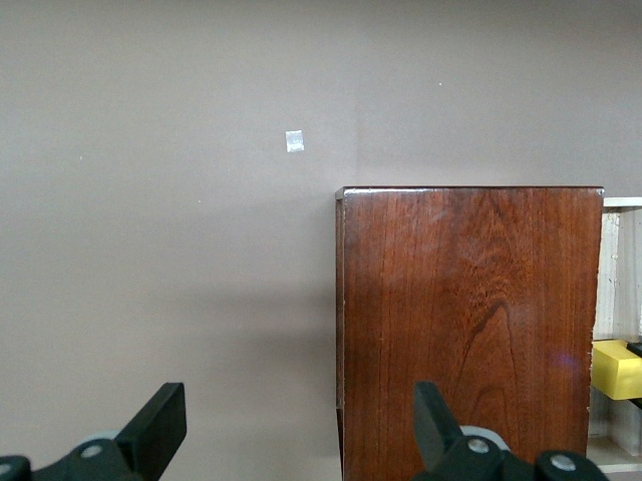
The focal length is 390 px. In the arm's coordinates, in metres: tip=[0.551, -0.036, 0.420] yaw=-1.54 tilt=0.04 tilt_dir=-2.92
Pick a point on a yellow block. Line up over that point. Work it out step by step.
Yellow block: pixel (616, 376)
Spot straight below the gripper: (315, 250)
Gap right in the picture ≈ 0.337 m
Gap up in the picture ≈ -0.125 m
Picture right, in the arm's axes = (cos(yaw), sin(yaw)) = (cos(-1.54), sin(-1.54)) = (0.031, -1.000)
Picture up, in the arm's axes = (-sin(yaw), cos(yaw)) = (1.000, 0.031)
Move = gap right · picture right + gap up · picture up = 0.337 · (0.031, -1.000) + (-0.125) · (1.000, 0.031) = (-0.115, -0.341) m
Target = tip + move = (0.551, -0.036) + (-0.115, -0.341) = (0.436, -0.377) m
Length of the move = √((-0.115)² + (-0.341)²) = 0.360 m
Lined up already (within 0.02 m)? 0.360 ≥ 0.02, so no
